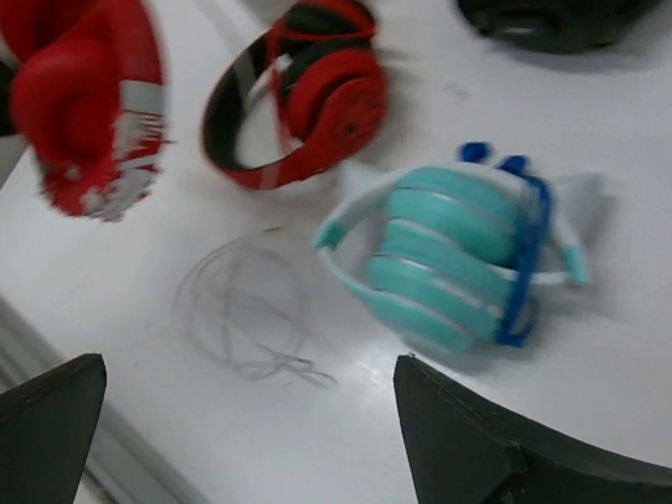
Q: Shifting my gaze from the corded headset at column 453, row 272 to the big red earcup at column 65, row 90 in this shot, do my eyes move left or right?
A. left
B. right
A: A. left
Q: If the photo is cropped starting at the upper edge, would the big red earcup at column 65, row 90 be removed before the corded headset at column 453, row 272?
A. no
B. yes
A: B. yes
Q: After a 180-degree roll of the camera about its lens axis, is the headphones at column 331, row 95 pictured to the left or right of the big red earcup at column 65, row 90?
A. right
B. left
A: B. left
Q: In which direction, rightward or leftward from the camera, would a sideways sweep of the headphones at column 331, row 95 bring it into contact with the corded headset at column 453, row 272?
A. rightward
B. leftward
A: A. rightward
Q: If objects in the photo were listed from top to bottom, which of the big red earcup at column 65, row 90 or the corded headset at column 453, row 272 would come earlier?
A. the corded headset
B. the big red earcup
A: B. the big red earcup
